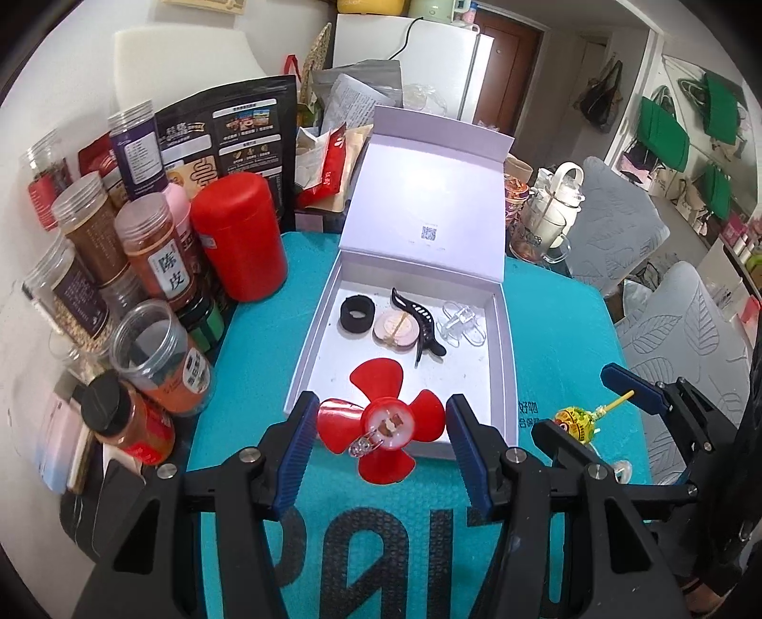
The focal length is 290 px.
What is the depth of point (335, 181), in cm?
38.5
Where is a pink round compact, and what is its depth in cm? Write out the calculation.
Location: (395, 328)
Edge pixels: (375, 321), (418, 335)
Apparent span = sqrt((418 - 375)^2 + (335 - 321)^2) = 45 px
Real span: about 5.5 cm
Distance = focal length * real span / apparent span = 290 * 5.5 / 45 = 35.4 cm
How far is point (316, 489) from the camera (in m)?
0.247
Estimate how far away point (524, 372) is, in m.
0.353
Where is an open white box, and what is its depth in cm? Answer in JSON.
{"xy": [305, 354], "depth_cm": 28.2}
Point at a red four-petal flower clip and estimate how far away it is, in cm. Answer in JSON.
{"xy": [383, 421], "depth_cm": 9.5}
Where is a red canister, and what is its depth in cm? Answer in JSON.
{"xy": [238, 233], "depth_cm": 28.5}
